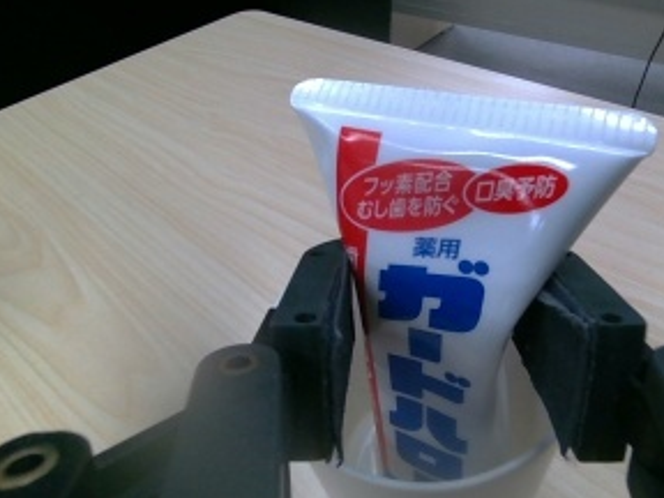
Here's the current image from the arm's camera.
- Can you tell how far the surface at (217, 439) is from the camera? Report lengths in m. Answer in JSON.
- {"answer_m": 0.056}
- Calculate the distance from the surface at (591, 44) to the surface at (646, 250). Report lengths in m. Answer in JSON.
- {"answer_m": 1.239}
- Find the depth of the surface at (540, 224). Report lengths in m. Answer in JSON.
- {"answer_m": 0.074}
